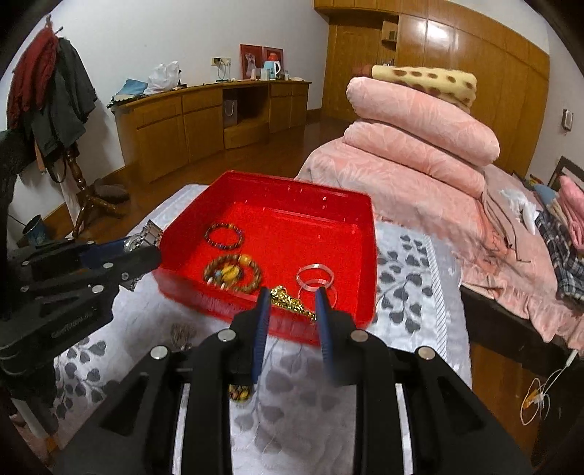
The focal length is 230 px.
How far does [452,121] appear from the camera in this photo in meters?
0.57

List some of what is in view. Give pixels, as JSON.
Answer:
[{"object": "gold chain", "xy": [290, 300]}, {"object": "big amber bead bracelet", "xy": [233, 274]}]

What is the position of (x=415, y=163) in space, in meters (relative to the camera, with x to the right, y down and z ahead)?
(0.471, -0.291, 0.735)

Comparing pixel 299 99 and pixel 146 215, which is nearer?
pixel 146 215

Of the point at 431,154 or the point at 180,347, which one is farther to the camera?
the point at 431,154

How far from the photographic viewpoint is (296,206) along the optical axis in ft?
1.25

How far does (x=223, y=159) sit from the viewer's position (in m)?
1.71

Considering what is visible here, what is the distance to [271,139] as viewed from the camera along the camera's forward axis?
2166mm

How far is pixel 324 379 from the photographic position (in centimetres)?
19.3

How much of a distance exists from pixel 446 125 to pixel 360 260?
673 mm

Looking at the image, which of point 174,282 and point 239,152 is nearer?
point 174,282

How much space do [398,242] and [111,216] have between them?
160.5cm

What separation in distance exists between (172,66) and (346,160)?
4.854 ft

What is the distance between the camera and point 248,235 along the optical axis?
0.35 metres

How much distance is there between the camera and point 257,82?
64.47 inches

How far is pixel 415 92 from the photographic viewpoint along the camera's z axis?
2.003 feet

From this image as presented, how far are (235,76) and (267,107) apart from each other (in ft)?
1.90

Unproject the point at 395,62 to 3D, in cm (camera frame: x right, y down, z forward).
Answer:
(139.0, -240.4, 209.7)
